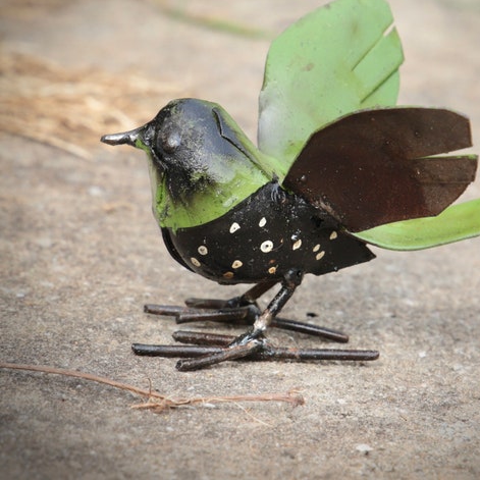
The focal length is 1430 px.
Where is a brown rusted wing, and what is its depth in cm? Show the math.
Pixel: (384, 166)
Opposite edges: (284, 182), (474, 156)
Size in pixels = √((474 − 284)² + (182 − 156)²) = 192 px
Physical size ≈ 5.6 cm
Distance from the camera = focal length × physical size ÷ size in pixels = 1430 × 5.6 ÷ 192 = 41.7 cm
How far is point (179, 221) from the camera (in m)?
0.421
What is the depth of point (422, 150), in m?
0.411
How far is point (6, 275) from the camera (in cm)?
47.9
